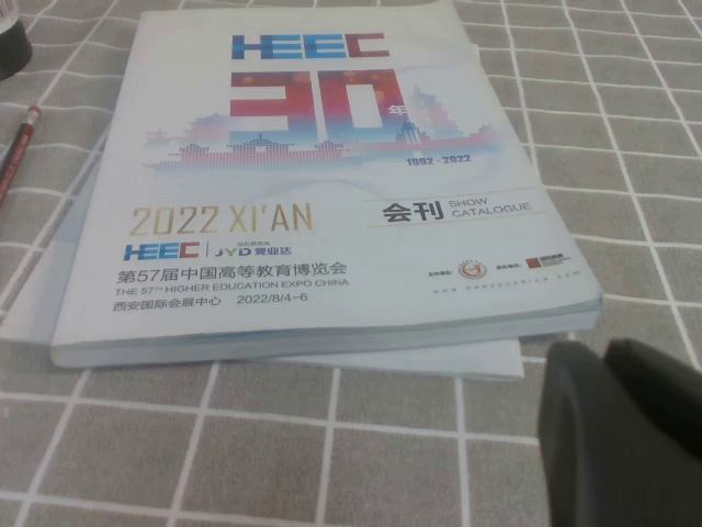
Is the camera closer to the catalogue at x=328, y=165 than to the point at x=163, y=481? no
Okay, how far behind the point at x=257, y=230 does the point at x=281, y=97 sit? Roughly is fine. 8 centimetres
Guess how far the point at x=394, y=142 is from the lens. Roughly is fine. 35 centimetres
